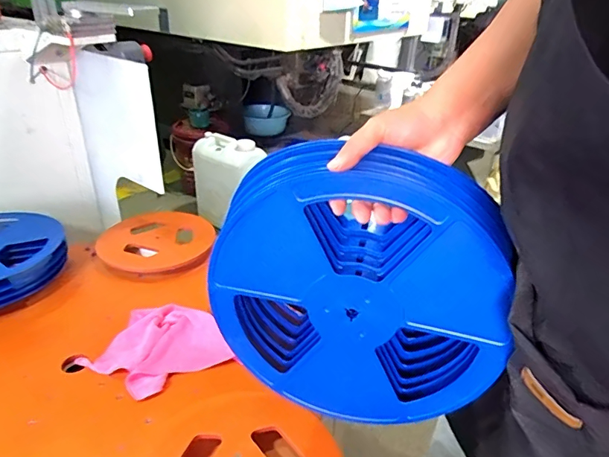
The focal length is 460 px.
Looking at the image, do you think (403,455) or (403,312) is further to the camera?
(403,455)

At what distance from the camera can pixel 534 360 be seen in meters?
0.398

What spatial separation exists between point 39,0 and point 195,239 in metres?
0.652

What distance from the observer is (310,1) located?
1788 mm

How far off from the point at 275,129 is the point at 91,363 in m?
2.021

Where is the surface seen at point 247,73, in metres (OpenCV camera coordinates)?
(-0.274, -0.747, 2.235)

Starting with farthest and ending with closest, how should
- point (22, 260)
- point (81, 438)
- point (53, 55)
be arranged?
1. point (53, 55)
2. point (22, 260)
3. point (81, 438)

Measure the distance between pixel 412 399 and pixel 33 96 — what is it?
1.084m

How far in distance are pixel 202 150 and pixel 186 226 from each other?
0.860 meters

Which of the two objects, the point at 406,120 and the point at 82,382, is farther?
the point at 82,382

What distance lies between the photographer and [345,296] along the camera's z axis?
0.492 m

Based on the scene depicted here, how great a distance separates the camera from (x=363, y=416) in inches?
22.20

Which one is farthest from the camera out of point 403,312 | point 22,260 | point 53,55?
point 53,55

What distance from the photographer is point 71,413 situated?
720 millimetres

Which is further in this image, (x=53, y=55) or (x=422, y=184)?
(x=53, y=55)

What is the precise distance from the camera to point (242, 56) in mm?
2132

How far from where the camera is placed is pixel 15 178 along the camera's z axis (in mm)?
1294

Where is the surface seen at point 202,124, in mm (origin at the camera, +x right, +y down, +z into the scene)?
(-502, -513, 2294)

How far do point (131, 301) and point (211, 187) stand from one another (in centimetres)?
97.2

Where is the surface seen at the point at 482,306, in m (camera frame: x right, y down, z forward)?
(0.175, 0.077, 0.458)

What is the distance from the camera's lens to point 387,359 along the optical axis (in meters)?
0.572

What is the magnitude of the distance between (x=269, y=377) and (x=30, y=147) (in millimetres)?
1036

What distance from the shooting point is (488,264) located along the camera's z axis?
0.431 meters
